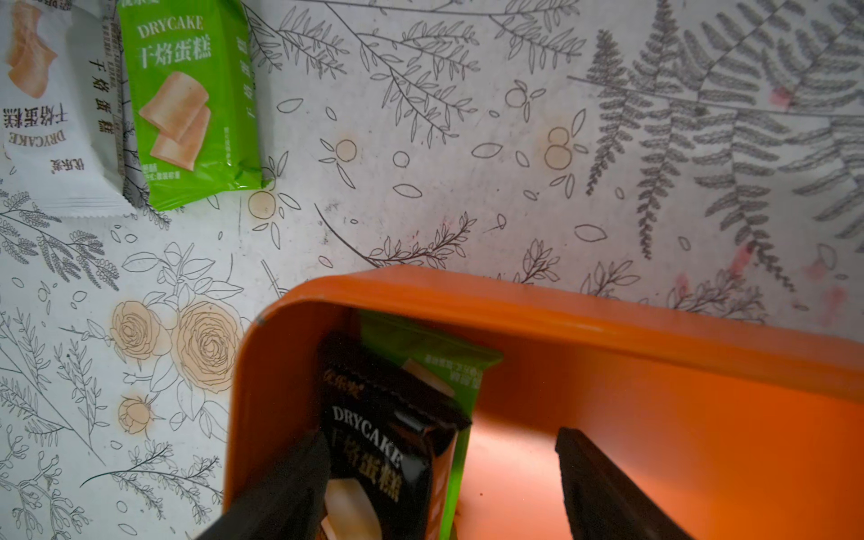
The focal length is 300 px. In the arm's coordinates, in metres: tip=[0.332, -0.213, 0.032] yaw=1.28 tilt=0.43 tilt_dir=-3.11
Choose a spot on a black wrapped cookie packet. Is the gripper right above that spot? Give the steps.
Black wrapped cookie packet: pixel (374, 420)
Spot straight below the gripper: (436, 443)
Offset right in the picture ≈ -0.017 m
Offset up in the picture ≈ 0.011 m
Picture right, in the arm's axes = (cos(yaw), sin(yaw)) = (cos(1.28), sin(1.28)) = (0.287, 0.958)
Picture up, in the arm's axes = (-sin(yaw), cos(yaw)) = (-0.958, 0.287)
Move = offset right × picture right + offset up × picture up = -0.017 × (0.287, 0.958) + 0.011 × (-0.958, 0.287) = (-0.015, -0.013) m
Goal = tip + move = (0.332, -0.213) + (-0.015, -0.013) = (0.317, -0.226) m
Length of the move = √((-0.015)² + (-0.013)²) = 0.01985 m
Lined up (within 0.02 m)? 0.01985 < 0.02, so yes
